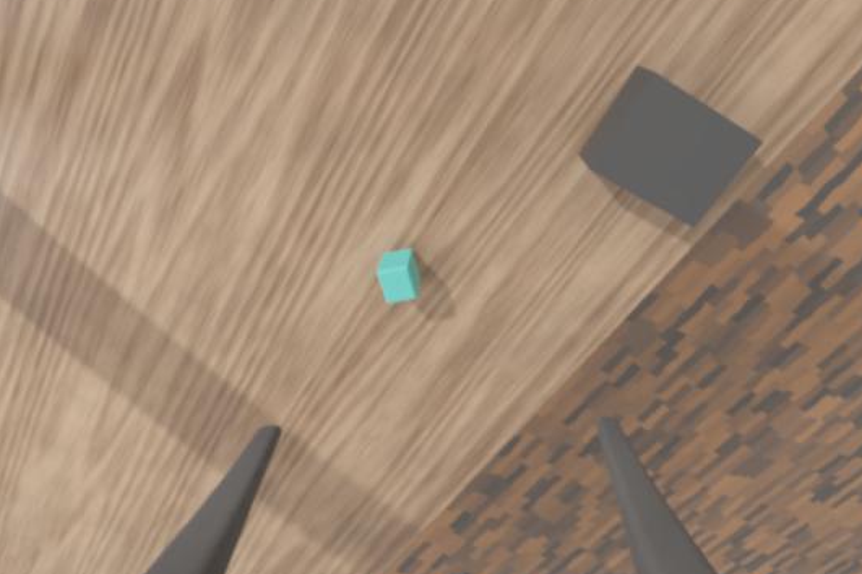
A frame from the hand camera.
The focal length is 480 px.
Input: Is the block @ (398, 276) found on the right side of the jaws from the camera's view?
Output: No
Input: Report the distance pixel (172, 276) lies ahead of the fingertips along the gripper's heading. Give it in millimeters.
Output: Approximately 209 millimeters
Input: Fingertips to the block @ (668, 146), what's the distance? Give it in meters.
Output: Approximately 0.221 meters
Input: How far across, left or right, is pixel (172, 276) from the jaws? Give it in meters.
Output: Left 0.207 meters
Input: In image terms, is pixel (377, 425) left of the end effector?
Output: Yes
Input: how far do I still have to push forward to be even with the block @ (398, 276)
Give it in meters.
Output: Approximately 0.183 meters
